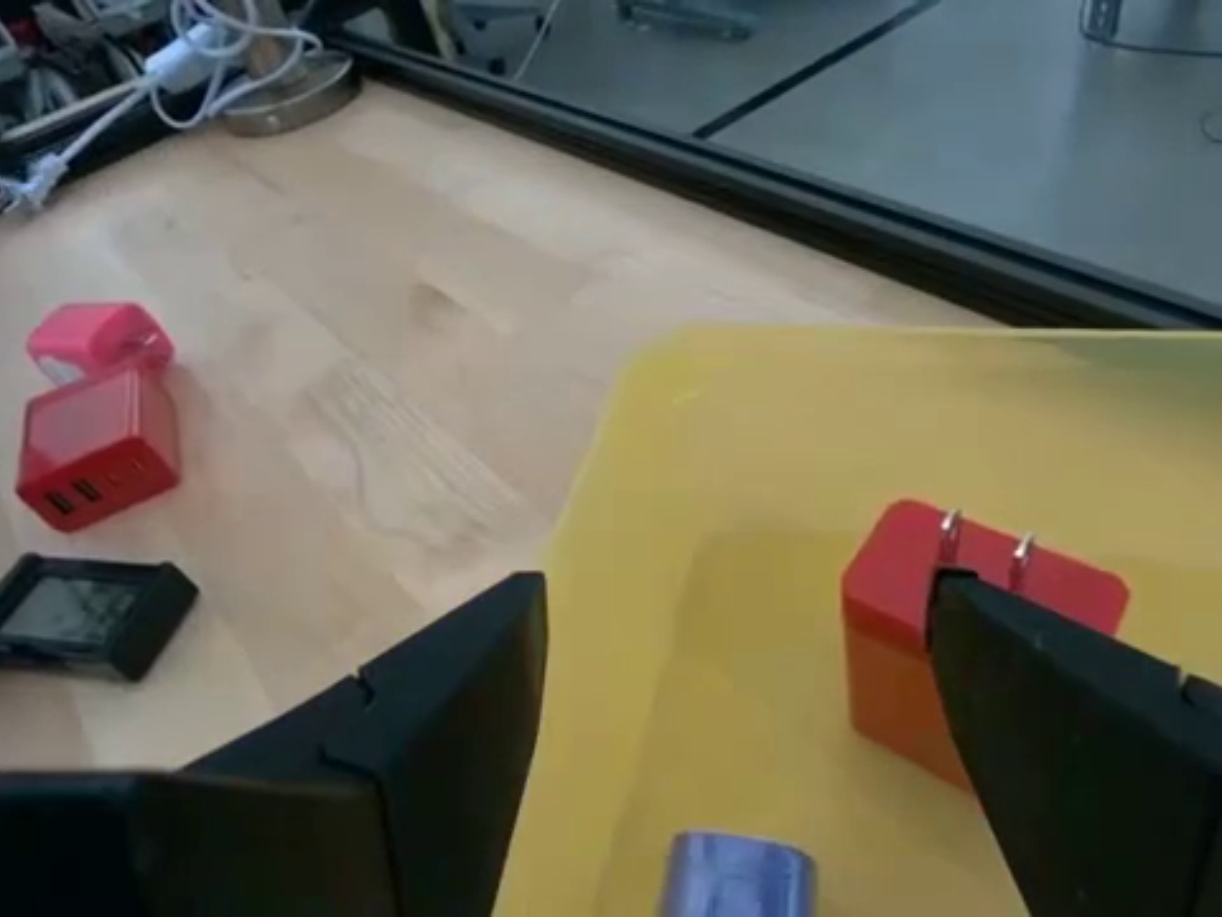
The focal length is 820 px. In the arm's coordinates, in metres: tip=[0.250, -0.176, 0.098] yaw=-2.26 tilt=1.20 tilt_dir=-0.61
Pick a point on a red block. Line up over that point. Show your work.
Red block: pixel (894, 610)
Going straight down, the gripper lands at: (784, 825)
Gap right in the picture ≈ 0.026 m
Gap up in the picture ≈ 0.025 m
Picture right, in the arm's axes = (cos(yaw), sin(yaw)) = (cos(-2.26), sin(-2.26)) = (-0.636, -0.772)
Picture up, in the arm's axes = (-sin(yaw), cos(yaw)) = (0.772, -0.636)
Move = gap right · picture right + gap up · picture up = 0.026 · (-0.636, -0.772) + 0.025 · (0.772, -0.636) = (0.003, -0.036) m
Goal = tip + move = (0.250, -0.176) + (0.003, -0.036) = (0.253, -0.212) m
Distance to move = √(0.003² + (-0.036)²) = 0.036 m
Lined up already (within 0.02 m)? 0.036 ≥ 0.02, so no
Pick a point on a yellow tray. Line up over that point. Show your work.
Yellow tray: pixel (678, 485)
Going straight down, the gripper lands at: (784, 825)
Gap right in the picture ≈ -0.017 m
Gap up in the picture ≈ 0.093 m
Picture right, in the arm's axes = (cos(yaw), sin(yaw)) = (cos(-2.26), sin(-2.26)) = (-0.636, -0.772)
Picture up, in the arm's axes = (-sin(yaw), cos(yaw)) = (0.772, -0.636)
Move = gap right · picture right + gap up · picture up = -0.017 · (-0.636, -0.772) + 0.093 · (0.772, -0.636) = (0.083, -0.046) m
Goal = tip + move = (0.250, -0.176) + (0.083, -0.046) = (0.333, -0.222) m
Distance to move = √(0.083² + (-0.046)²) = 0.095 m
Lined up already (within 0.02 m)? 0.095 ≥ 0.02, so no
